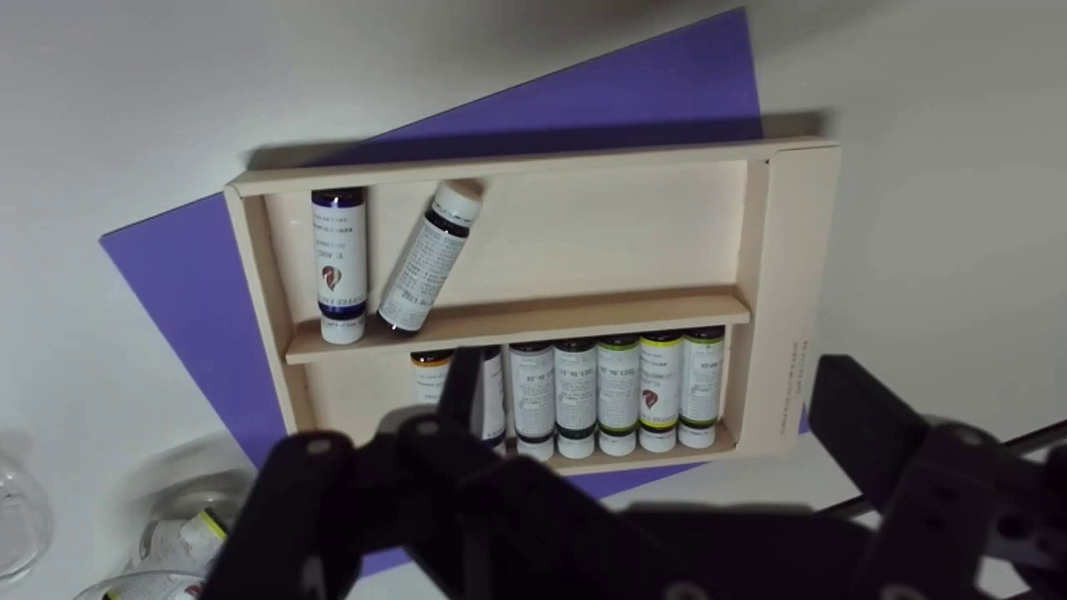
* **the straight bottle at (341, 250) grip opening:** 2.4 centimetres.
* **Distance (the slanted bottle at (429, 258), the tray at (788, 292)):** 18.6 centimetres.
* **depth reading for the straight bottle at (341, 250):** 28.6 centimetres.
